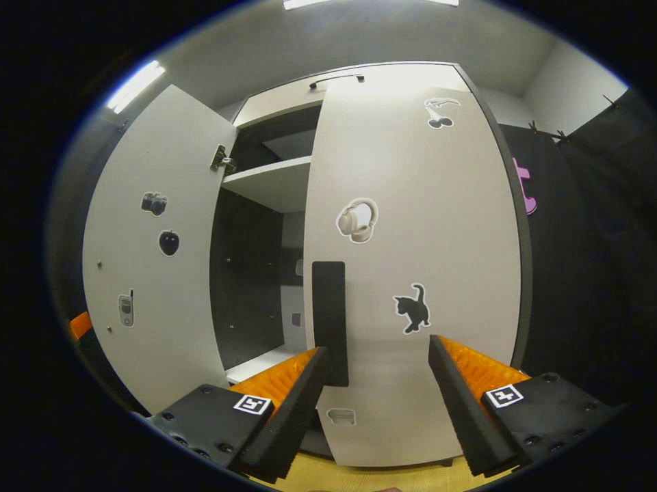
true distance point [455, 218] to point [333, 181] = 15.2 centimeters
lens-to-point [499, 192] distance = 18.8 centimeters
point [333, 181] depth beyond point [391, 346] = 5.5 centimeters
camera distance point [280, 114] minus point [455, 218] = 17.9 centimeters
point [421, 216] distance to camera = 21.6 centimeters
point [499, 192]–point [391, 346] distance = 23.7 centimeters
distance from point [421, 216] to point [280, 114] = 39.2 centimeters
